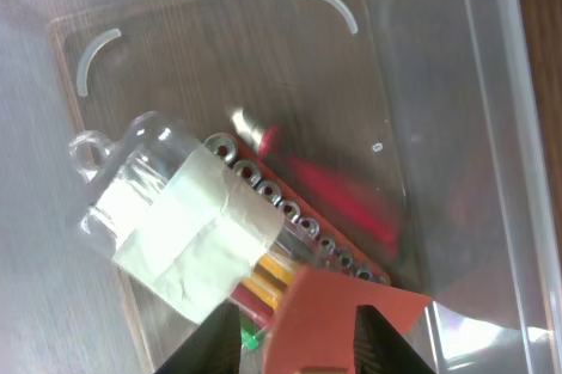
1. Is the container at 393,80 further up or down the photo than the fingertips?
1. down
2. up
2
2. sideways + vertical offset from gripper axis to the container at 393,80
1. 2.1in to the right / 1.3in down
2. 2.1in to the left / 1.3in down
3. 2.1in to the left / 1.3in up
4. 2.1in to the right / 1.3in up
4
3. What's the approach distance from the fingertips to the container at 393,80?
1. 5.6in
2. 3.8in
1
